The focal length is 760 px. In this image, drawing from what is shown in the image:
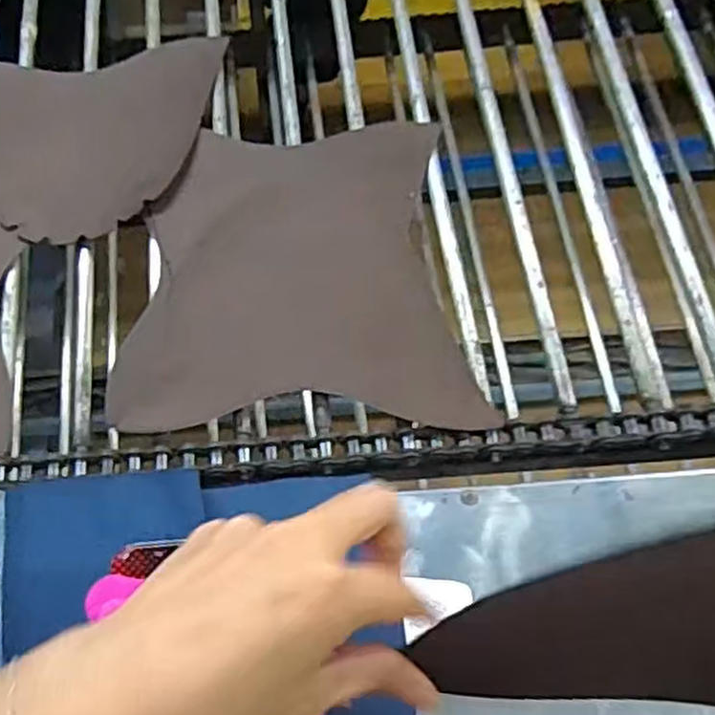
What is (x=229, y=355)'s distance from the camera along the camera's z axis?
574 millimetres

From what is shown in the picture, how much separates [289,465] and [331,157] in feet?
0.916

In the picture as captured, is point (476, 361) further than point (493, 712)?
Yes

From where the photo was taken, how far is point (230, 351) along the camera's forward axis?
0.576 meters

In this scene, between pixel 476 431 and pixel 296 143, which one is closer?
pixel 476 431

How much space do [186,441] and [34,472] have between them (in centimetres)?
10.9

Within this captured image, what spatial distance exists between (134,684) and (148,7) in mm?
701

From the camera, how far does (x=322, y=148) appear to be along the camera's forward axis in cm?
67.5

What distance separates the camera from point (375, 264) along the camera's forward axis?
0.626m

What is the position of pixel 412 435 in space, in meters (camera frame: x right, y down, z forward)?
(0.036, 0.058, 0.540)

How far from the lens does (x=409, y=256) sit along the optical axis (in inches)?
24.73

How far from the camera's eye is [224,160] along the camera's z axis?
65.2 centimetres

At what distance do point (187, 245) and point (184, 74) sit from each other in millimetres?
188

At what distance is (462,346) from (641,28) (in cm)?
37.6

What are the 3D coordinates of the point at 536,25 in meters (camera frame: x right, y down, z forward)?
(0.149, -0.285, 0.774)

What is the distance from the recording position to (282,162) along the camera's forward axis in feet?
2.173

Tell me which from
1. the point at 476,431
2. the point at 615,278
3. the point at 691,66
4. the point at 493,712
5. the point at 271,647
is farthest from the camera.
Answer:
the point at 691,66

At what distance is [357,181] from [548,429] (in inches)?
10.18

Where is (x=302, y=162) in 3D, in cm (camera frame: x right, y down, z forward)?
(-5.1, -15.5, 66.5)

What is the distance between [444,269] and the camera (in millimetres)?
622

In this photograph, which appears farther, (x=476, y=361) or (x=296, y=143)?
(x=296, y=143)

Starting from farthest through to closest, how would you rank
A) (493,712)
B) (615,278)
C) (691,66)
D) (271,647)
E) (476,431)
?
(691,66) > (615,278) > (476,431) > (493,712) > (271,647)

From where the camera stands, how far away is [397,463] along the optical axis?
52.7cm
